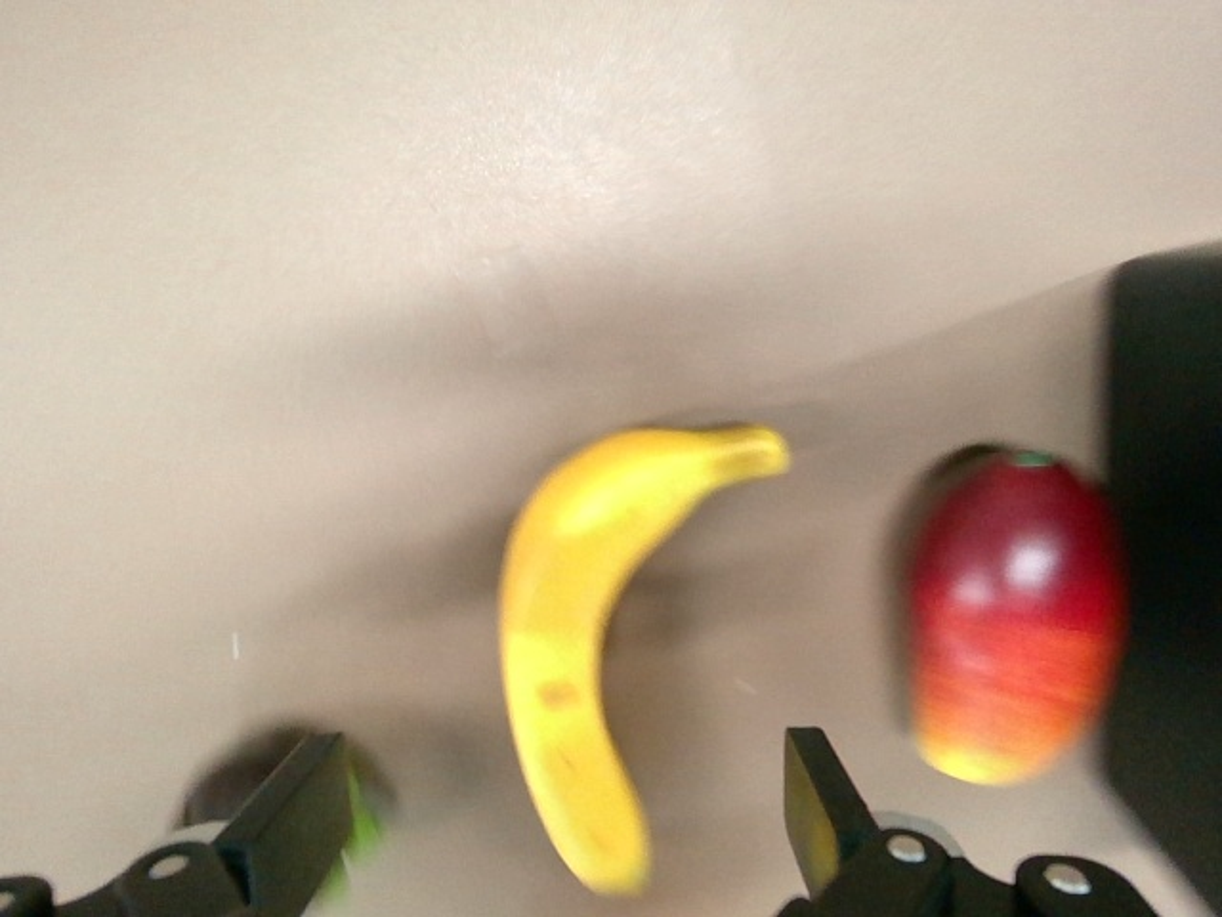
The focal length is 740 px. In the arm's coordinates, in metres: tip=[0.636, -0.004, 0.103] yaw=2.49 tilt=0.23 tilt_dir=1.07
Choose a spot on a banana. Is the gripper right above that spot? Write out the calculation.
Banana: pixel (575, 652)
Spot straight below the gripper: (575, 591)
Error right in the image ≈ 0.000 m
Error up in the image ≈ -0.023 m
Image right, in the arm's axes = (cos(yaw), sin(yaw)) = (cos(2.49), sin(2.49)) = (-0.795, 0.606)
Image up, in the arm's axes = (-sin(yaw), cos(yaw)) = (-0.606, -0.795)
Move = error right × image right + error up × image up = 0.000 × (-0.795, 0.606) + (-0.023) × (-0.606, -0.795) = (0.014, 0.018) m
New position = tip + move = (0.636, -0.004) + (0.014, 0.018) = (0.650, 0.014) m
Distance to move = √(0.014² + 0.018²) = 0.023 m
Lined up (within 0.02 m)? 0.023 ≥ 0.02, so no
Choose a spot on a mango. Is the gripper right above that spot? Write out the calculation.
Mango: pixel (1012, 616)
Spot straight below the gripper: (575, 591)
Error right in the image ≈ 0.133 m
Error up in the image ≈ -0.005 m
Image right, in the arm's axes = (cos(yaw), sin(yaw)) = (cos(2.49), sin(2.49)) = (-0.795, 0.606)
Image up, in the arm's axes = (-sin(yaw), cos(yaw)) = (-0.606, -0.795)
Move = error right × image right + error up × image up = 0.133 × (-0.795, 0.606) + (-0.005) × (-0.606, -0.795) = (-0.103, 0.085) m
New position = tip + move = (0.636, -0.004) + (-0.103, 0.085) = (0.533, 0.081) m
Distance to move = √((-0.103)² + 0.085²) = 0.134 m
Lined up (within 0.02 m)? 0.134 ≥ 0.02, so no
